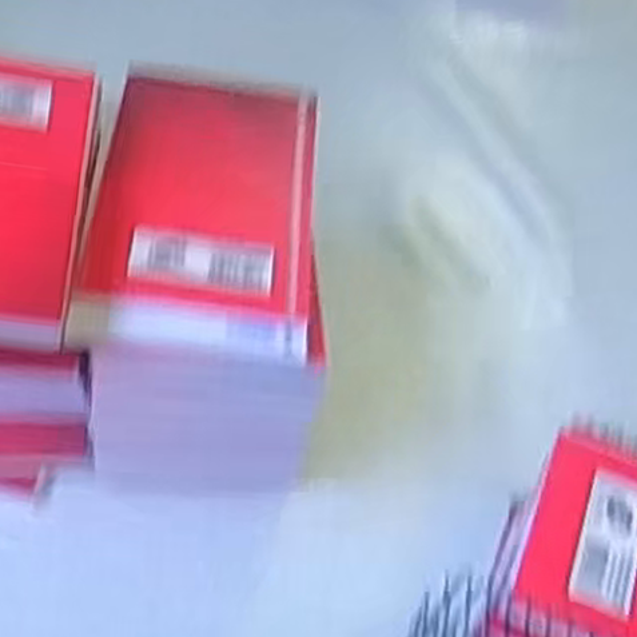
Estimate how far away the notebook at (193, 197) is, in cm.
39.2
